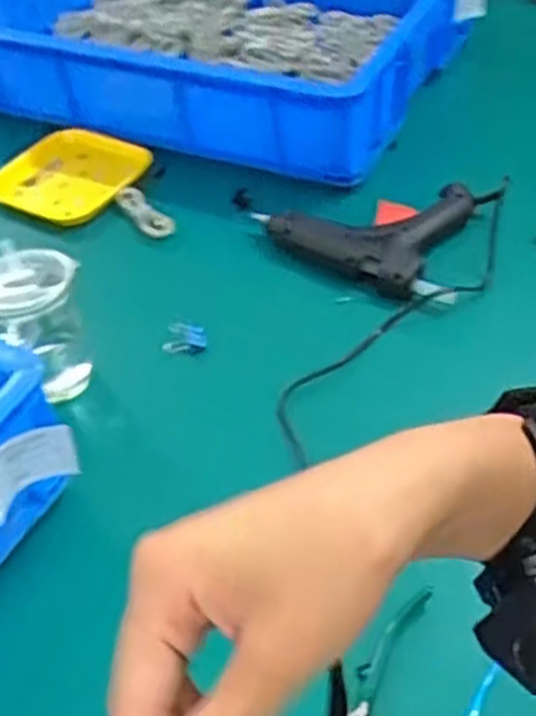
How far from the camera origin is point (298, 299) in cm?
72.4

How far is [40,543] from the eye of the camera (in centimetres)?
63.9

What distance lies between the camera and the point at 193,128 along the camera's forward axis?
0.832m

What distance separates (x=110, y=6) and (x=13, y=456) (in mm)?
705

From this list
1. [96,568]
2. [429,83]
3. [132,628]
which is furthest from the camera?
[429,83]

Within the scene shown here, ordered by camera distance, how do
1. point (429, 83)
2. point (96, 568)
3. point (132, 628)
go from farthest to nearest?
point (429, 83)
point (96, 568)
point (132, 628)

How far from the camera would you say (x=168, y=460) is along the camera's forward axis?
2.314ft

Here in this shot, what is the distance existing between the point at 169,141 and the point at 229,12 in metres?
0.192

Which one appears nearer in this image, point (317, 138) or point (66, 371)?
point (66, 371)

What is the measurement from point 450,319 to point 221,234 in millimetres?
227

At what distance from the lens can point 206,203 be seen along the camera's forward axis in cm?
82.4

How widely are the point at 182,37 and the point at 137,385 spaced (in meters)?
0.468

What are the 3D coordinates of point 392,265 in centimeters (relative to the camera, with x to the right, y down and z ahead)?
(10.4, -7.7, 71.1)

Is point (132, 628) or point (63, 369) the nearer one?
point (132, 628)

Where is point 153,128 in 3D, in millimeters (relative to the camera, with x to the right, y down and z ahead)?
(-118, -237, 888)

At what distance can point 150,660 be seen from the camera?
0.801ft

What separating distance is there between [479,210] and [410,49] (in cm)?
16.0

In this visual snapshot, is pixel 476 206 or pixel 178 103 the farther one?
pixel 178 103

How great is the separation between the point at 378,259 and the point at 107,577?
0.329m

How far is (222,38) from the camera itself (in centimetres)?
93.5

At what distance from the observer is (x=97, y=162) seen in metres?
0.870

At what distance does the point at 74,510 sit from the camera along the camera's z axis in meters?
0.659

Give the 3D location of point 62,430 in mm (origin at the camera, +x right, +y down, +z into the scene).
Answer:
(-133, 46, 567)
